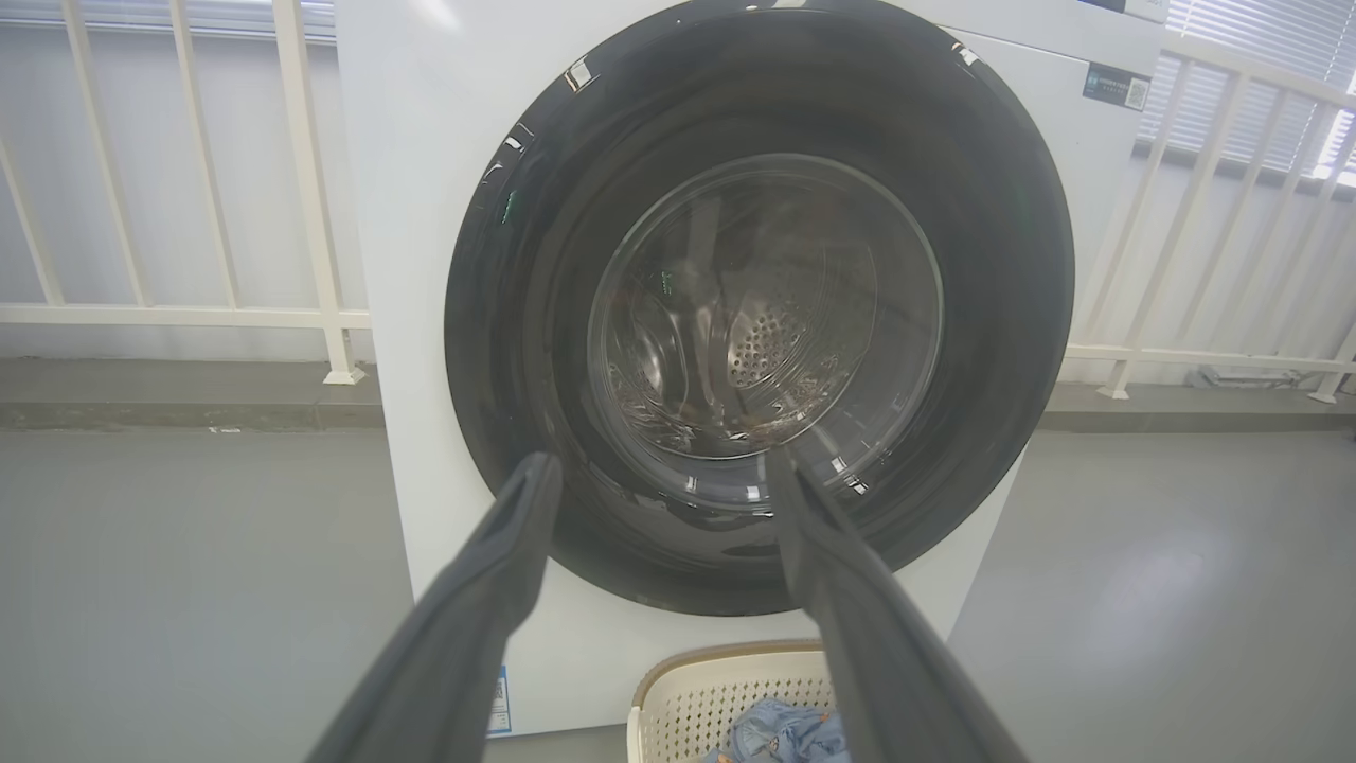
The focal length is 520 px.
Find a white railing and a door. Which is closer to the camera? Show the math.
White railing: at (191, 315), depth ≈ 112.3 cm
Door: at (510, 317), depth ≈ 35.6 cm
Compare the depths: 35.6 < 112.3
Closer: door
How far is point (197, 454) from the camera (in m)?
1.034
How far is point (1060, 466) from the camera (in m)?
1.319
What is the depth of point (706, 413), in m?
0.481
